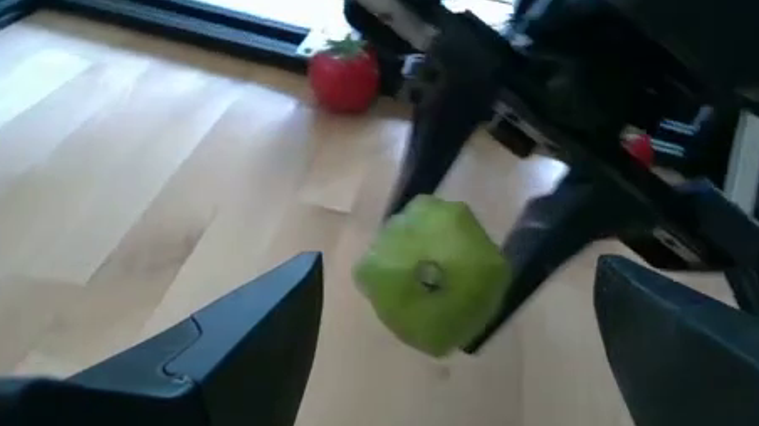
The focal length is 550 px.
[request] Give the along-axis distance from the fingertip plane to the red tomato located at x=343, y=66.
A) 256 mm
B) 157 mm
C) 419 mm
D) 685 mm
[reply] C
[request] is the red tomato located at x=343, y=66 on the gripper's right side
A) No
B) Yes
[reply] A
